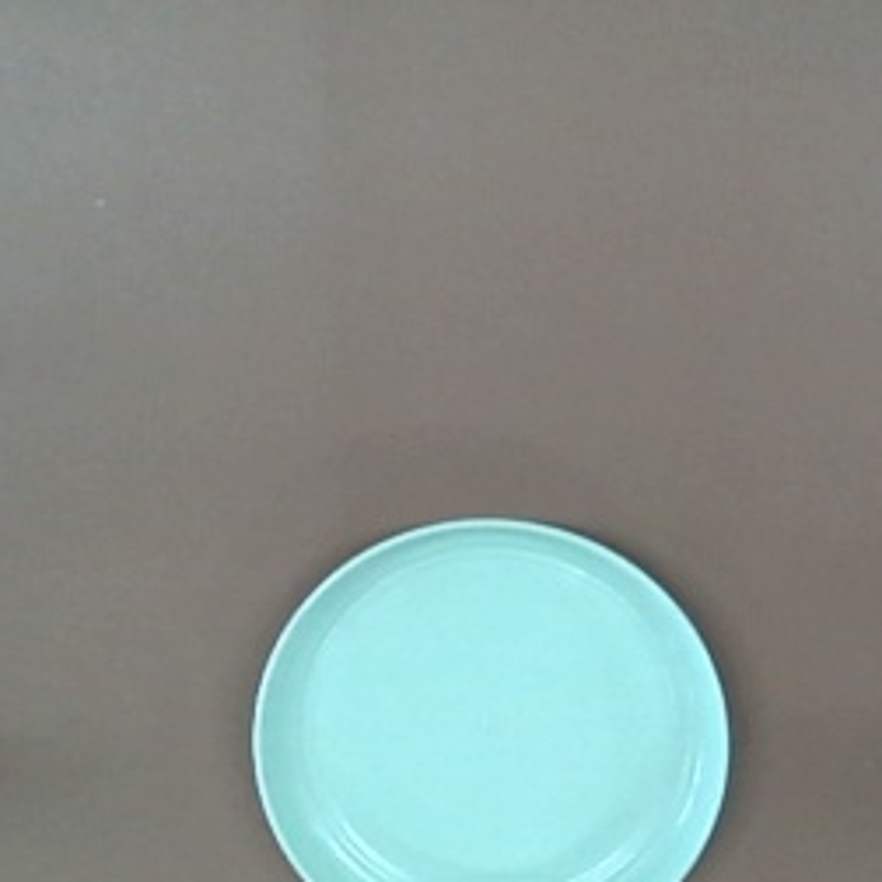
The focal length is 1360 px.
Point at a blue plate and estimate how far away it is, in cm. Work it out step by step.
Location: (491, 722)
Opposite edges: (257, 745), (726, 745)
Span in pixels = 726 - 257 = 469 px
Real span ≈ 19.7 cm
Depth = focal length · real span / span in pixels = 1360 · 19.7 / 469 = 57.1 cm
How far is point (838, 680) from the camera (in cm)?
58.1
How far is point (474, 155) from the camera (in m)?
0.543
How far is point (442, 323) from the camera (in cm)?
55.6
